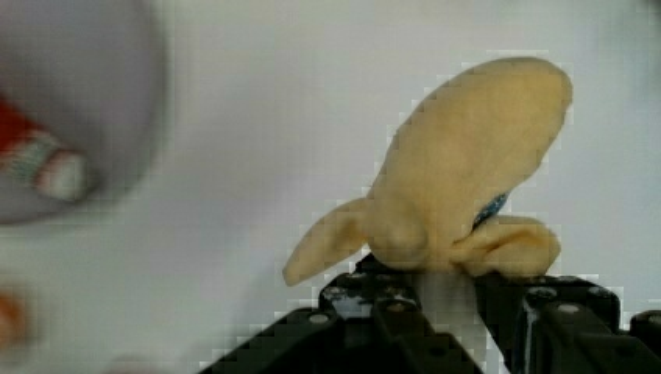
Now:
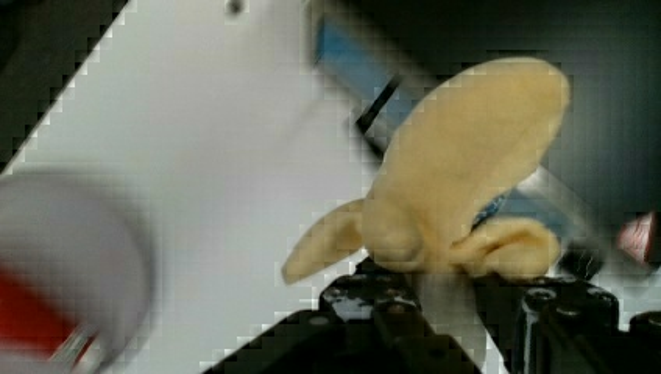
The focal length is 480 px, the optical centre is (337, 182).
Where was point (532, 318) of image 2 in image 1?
on the gripper
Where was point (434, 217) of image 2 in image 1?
moved
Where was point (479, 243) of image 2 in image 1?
moved
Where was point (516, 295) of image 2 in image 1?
on the gripper
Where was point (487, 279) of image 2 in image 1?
on the gripper
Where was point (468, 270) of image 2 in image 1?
moved
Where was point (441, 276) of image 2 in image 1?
moved
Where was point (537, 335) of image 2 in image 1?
on the gripper
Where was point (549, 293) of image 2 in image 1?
on the gripper
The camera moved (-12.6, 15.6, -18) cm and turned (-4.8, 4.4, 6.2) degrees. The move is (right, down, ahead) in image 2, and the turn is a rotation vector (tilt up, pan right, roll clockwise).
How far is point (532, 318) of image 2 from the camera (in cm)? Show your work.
Same point in image 1: it moves with the camera, so can't triangulate
Estimated depth ~ 12.2 cm
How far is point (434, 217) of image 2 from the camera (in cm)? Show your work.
Same point in image 1: it moved, so can't triangulate
Estimated depth ~ 17.1 cm
